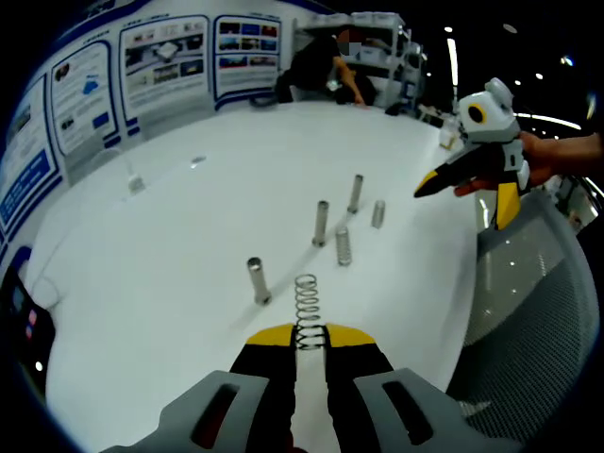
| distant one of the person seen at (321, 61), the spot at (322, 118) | The person seen at (321, 61) |
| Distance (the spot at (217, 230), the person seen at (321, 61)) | 1.50 m |
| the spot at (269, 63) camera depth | 1.86 m |
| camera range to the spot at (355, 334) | 0.09 m |
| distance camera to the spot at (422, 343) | 0.15 m |
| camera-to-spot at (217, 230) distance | 0.25 m |
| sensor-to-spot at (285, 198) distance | 0.31 m |
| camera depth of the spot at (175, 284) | 0.18 m |
